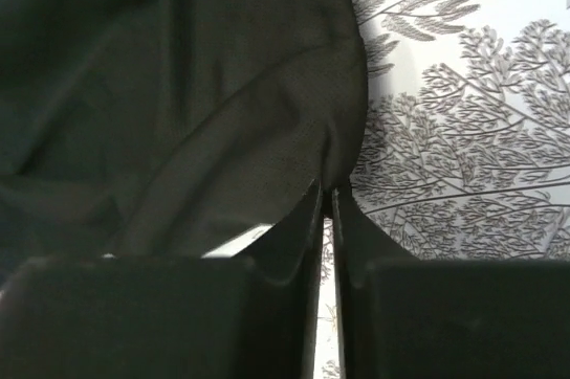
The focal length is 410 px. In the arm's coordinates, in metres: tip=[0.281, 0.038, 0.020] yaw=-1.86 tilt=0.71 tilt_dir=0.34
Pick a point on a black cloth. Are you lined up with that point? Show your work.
Black cloth: pixel (180, 58)
Going straight down, the gripper lands at: (336, 181)
Error right in the picture ≈ -0.068 m
Error up in the picture ≈ 0.042 m
Picture right, in the arm's axes = (cos(yaw), sin(yaw)) = (cos(-1.86), sin(-1.86)) = (-0.285, -0.958)
Picture up, in the arm's axes = (-sin(yaw), cos(yaw)) = (0.958, -0.285)
Move = error right × picture right + error up × picture up = -0.068 × (-0.285, -0.958) + 0.042 × (0.958, -0.285) = (0.060, 0.053) m
Goal = tip + move = (0.281, 0.038) + (0.060, 0.053) = (0.341, 0.091) m
Length of the move = √(0.060² + 0.053²) = 0.080 m
Lined up (within 0.02 m)? 0.080 ≥ 0.02, so no
